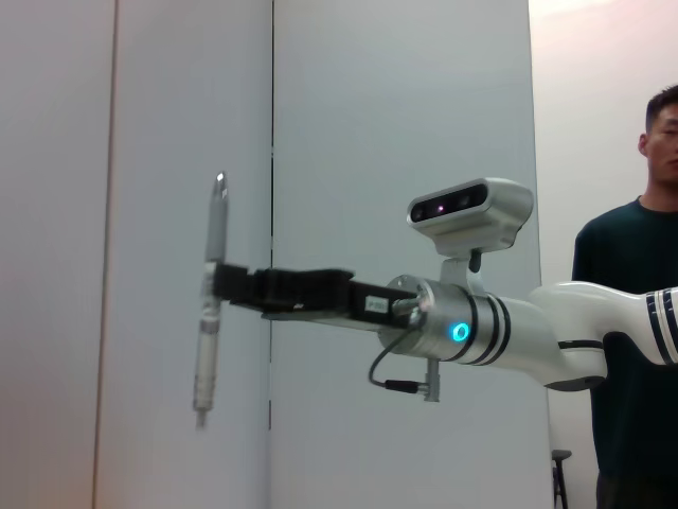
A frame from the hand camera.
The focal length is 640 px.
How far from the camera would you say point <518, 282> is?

Roughly 880 mm.

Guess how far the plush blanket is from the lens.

No plush blanket in this image.

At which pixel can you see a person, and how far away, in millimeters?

<627, 414>, 1588 mm

